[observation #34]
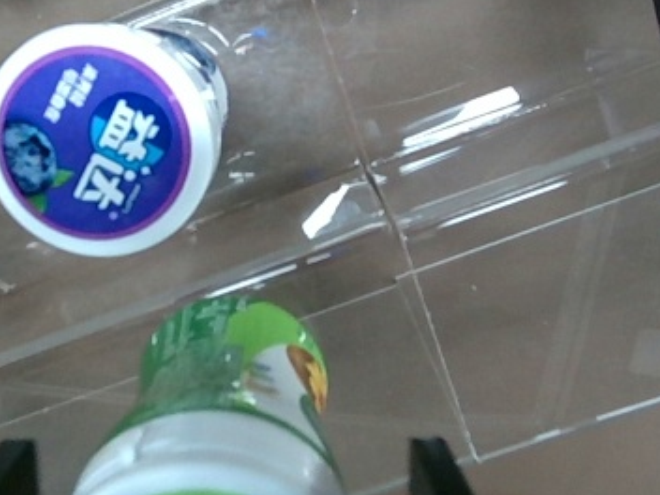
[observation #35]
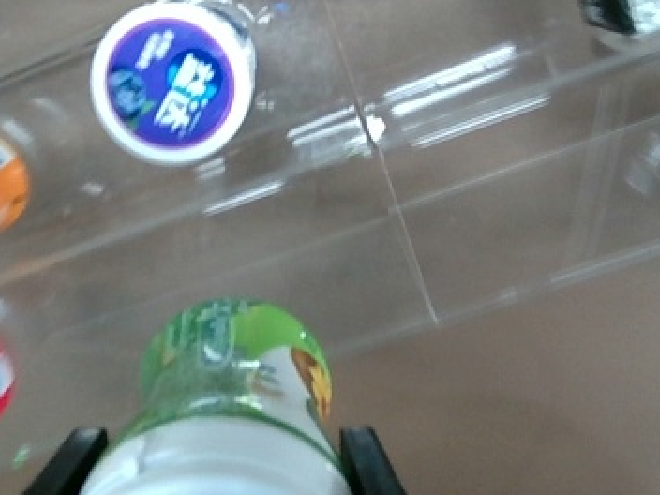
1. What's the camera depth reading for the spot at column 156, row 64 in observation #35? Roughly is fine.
24 cm
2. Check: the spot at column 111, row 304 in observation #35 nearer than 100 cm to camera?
yes
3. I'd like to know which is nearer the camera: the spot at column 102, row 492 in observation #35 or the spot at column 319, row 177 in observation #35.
the spot at column 102, row 492 in observation #35
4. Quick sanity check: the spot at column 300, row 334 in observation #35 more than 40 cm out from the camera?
no
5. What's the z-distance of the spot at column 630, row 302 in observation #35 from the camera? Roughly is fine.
46 cm
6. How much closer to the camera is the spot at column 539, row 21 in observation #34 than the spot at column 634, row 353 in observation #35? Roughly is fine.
15 cm
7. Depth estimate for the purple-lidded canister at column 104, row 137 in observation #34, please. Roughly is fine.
16 cm
